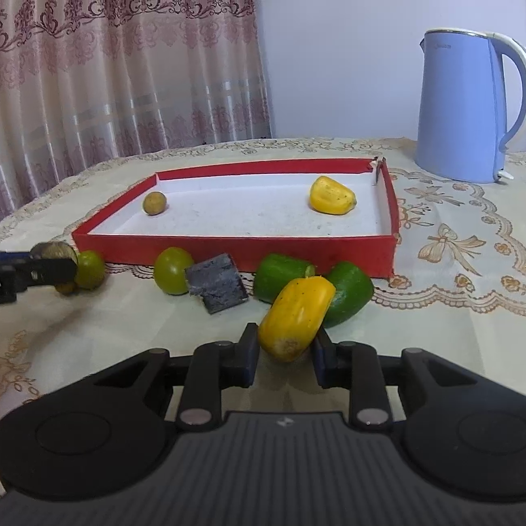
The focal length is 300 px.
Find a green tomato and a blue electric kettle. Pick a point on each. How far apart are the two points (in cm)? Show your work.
Green tomato: at (170, 265), depth: about 20.9 cm
Blue electric kettle: at (463, 136), depth: about 35.1 cm
Offset in the image plane: about 38.1 cm
Depth offset = 35.1 - 20.9 = 14.2 cm
Straight-line distance = sqrt(offset in the image plane^2 + depth offset^2) = sqrt(38.1^2 + 14.2^2) = 40.7 cm
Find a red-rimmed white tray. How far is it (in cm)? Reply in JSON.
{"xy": [249, 211], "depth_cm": 32.9}
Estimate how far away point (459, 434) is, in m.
0.04
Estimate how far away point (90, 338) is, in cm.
18.4
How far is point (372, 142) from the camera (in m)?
0.57
